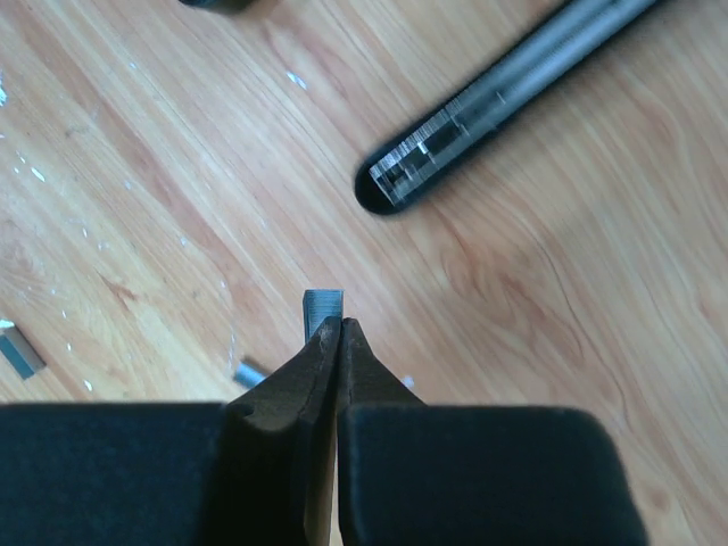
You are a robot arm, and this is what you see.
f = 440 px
Prompt: Could you estimate how far the spot at pixel <322, 125> is from the camera?
Response: Close to 19.5 centimetres.

Prompt: What is the range offset of the spot at pixel <289, 254> behind the spot at pixel <385, 196>?
Response: It's 4.7 centimetres deeper.

Prompt: What's the camera depth reading for the spot at pixel <568, 191>?
Response: 18.1 centimetres or so.

Prompt: Could you estimate how far the spot at pixel <576, 125> is from the camera?
Response: 17.4 centimetres.

Prompt: I'd like to know the distance between the spot at pixel <568, 191> and the spot at pixel <114, 289>.
Response: I get 23.4 centimetres.

